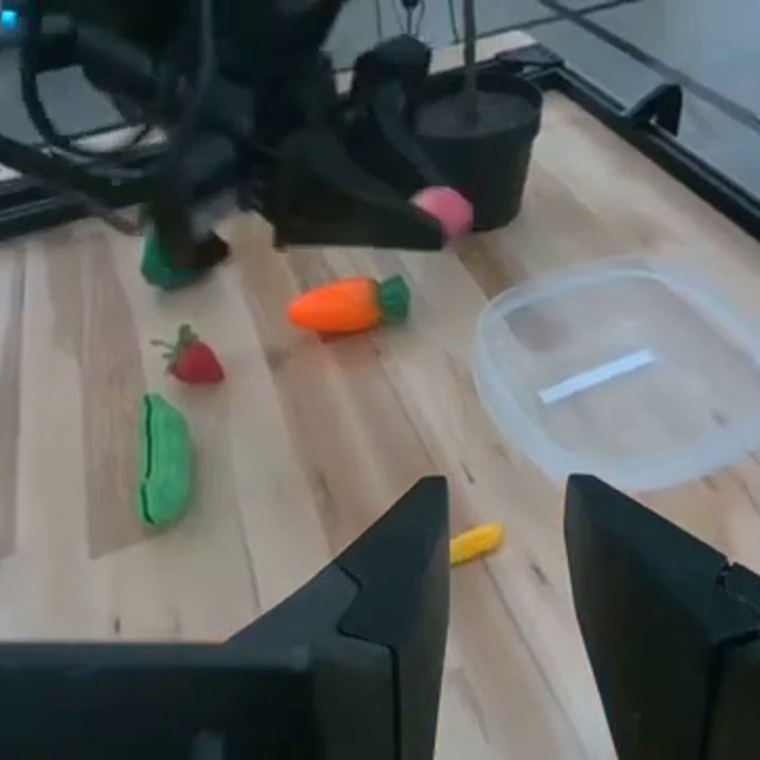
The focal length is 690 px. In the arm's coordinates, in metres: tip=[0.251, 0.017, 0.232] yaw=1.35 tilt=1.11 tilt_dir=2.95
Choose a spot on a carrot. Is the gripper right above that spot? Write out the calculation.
Carrot: at (345, 302)
Spot straight below the gripper: below the image
Offset right in the image ≈ -0.096 m
Offset up in the image ≈ 0.324 m
Image right, in the arm's axes = (cos(yaw), sin(yaw)) = (cos(1.35), sin(1.35)) = (0.219, 0.976)
Image up, in the arm's axes = (-sin(yaw), cos(yaw)) = (-0.976, 0.219)
Move = offset right × image right + offset up × image up = -0.096 × (0.219, 0.976) + 0.324 × (-0.976, 0.219) = (-0.337, -0.023) m
New position = tip + move = (0.251, 0.017) + (-0.337, -0.023) = (-0.086, -0.006) m
Distance to move = √((-0.337)² + (-0.023)²) = 0.338 m
Lined up (within 0.02 m)? 0.338 ≥ 0.02, so no
